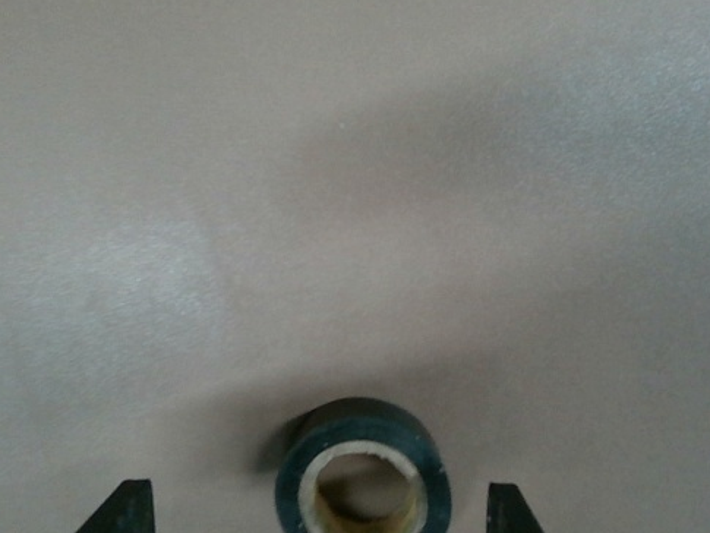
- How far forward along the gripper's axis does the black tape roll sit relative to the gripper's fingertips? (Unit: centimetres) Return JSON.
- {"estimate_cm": 1.4}
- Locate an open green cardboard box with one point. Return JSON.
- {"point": null}
